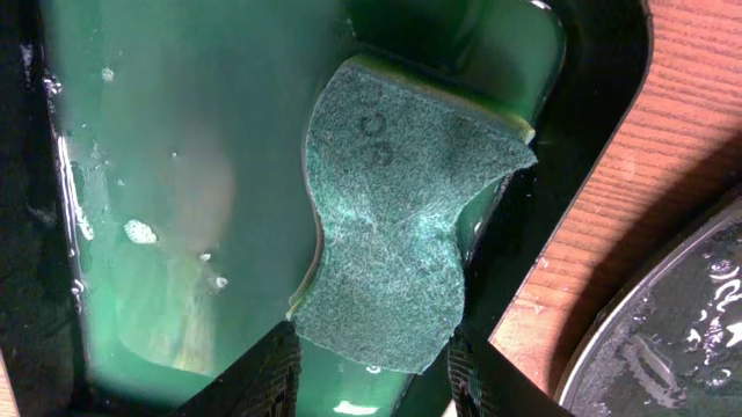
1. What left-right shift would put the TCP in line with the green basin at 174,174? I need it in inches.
3.2 inches to the left
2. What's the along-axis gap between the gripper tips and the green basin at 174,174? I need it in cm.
7.5 centimeters
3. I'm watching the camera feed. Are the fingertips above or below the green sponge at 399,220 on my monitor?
below
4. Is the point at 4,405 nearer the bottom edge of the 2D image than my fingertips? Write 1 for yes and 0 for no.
1
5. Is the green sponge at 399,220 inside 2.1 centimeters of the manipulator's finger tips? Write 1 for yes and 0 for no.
0
